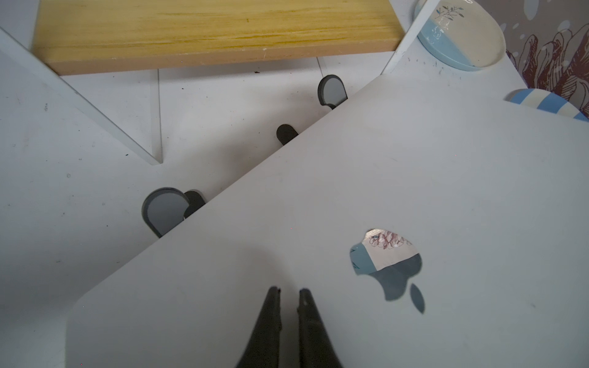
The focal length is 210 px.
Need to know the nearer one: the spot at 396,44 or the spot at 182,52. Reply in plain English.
That would be the spot at 182,52.
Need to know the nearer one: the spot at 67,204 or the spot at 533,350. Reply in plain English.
That would be the spot at 533,350.
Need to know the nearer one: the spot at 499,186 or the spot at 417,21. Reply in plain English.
That would be the spot at 499,186.
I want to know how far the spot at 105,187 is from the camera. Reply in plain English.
10.6 inches.
